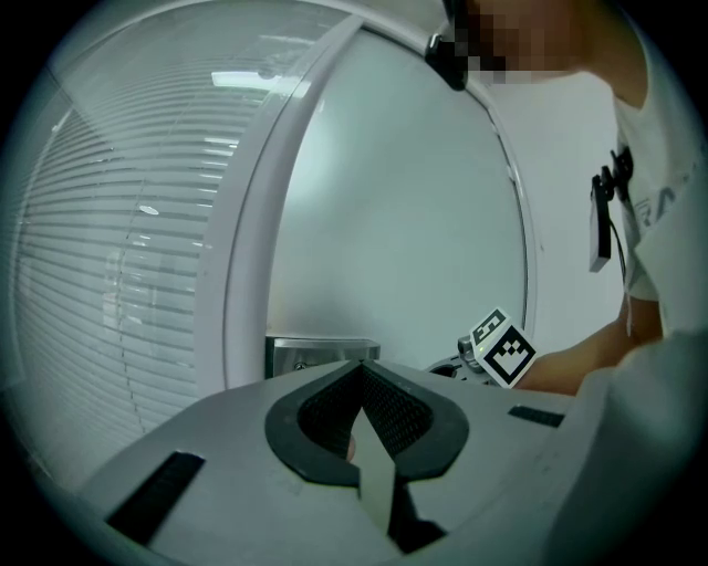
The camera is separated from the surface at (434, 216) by 31.5 centimeters.
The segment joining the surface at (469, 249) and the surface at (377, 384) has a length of 40.5 centimeters.
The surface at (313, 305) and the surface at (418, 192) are 29.2 centimeters apart.
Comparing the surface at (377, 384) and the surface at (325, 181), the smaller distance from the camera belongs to the surface at (377, 384).
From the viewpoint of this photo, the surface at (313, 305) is 23.3 centimeters away.
